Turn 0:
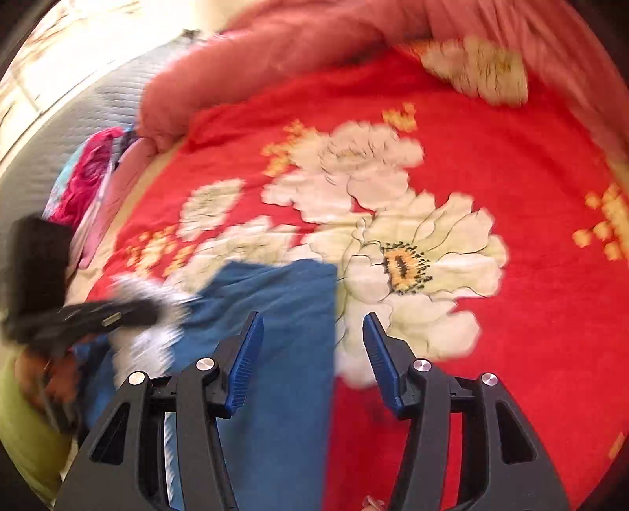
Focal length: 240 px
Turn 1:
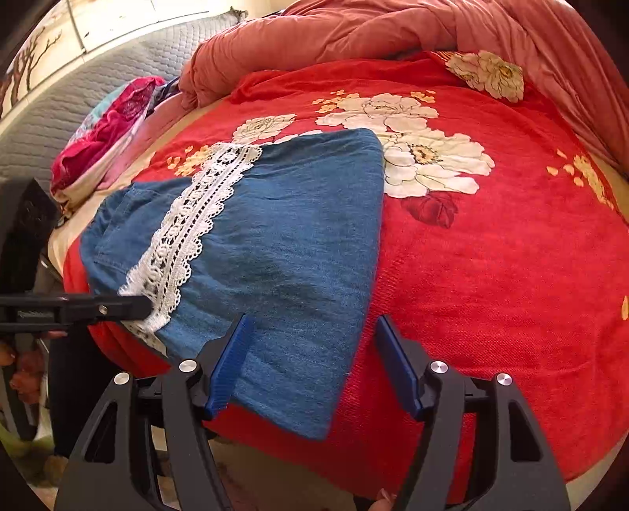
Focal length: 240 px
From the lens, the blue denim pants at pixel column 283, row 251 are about 14.6 cm away.
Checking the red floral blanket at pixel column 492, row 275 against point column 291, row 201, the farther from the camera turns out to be point column 291, row 201.
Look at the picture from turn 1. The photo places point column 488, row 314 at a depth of 9.9 cm.
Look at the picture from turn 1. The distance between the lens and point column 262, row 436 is 10.6 cm.
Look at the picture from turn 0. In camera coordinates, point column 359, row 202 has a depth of 19.7 cm.
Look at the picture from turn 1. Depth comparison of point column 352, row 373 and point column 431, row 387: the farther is point column 352, row 373.
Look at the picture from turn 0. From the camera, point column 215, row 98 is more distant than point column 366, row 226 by 26.2 cm.
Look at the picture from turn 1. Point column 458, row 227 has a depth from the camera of 13.9 cm.
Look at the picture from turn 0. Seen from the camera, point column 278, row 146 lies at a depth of 30.9 cm.
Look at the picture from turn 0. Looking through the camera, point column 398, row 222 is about 17.2 cm away.
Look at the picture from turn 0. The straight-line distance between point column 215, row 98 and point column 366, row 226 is 51.6 cm.
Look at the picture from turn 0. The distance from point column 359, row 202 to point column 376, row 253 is 5.5 cm.
